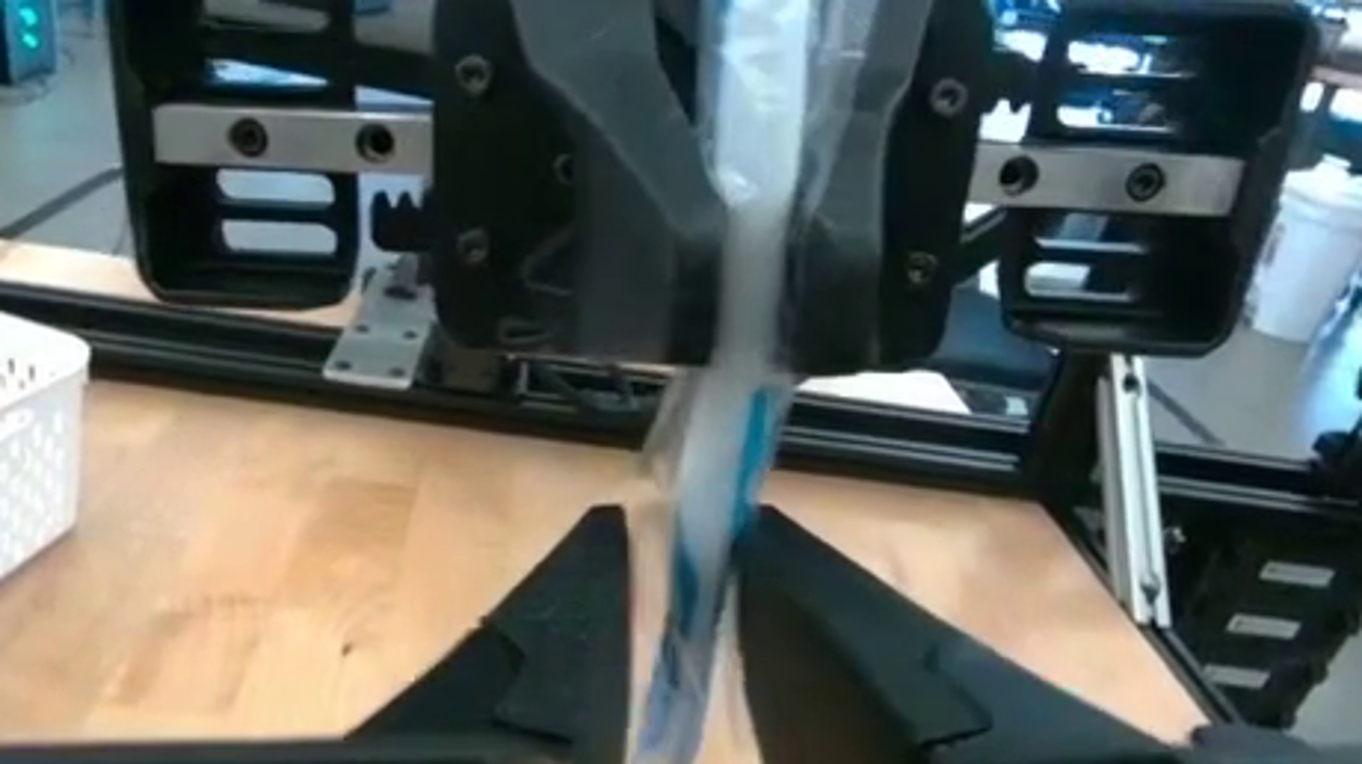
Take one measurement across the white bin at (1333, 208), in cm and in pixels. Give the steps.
Actual size ≈ 61.8 cm
Edges: (1280, 338), (1349, 177)
Size in the image = sqrt((1349 - 1280)^2 + (338 - 177)^2) = 175 px
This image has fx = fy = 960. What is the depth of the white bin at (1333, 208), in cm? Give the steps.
Distance from the camera = focal length * actual size / size in the image = 960 * 61.8 / 175 = 339.0 cm
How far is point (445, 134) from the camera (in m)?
0.136
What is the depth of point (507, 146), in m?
0.137
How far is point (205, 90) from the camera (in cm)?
15.8
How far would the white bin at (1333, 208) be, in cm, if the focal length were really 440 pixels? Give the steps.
Distance from the camera = focal length * actual size / size in the image = 440 * 61.8 / 175 = 155.4 cm
